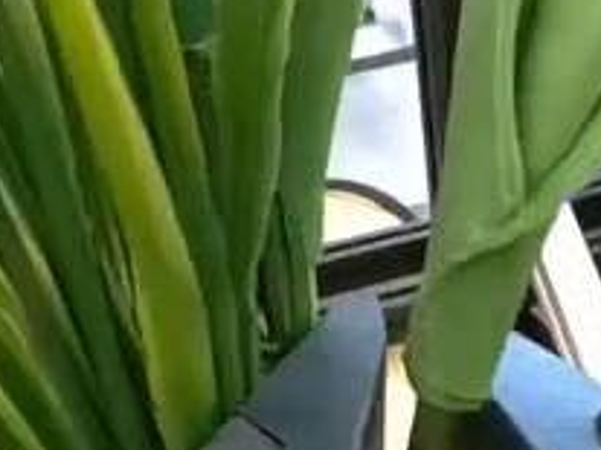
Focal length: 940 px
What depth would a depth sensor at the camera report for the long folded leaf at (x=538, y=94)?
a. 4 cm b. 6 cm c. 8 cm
c
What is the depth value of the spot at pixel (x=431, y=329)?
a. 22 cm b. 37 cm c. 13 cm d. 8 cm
d
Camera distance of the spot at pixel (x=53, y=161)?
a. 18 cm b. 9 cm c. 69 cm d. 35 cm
b
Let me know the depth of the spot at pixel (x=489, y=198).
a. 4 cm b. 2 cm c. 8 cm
c
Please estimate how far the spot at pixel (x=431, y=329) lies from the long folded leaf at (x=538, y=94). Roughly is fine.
2 cm.
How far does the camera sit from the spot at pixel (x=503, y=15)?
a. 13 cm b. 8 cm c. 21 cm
b
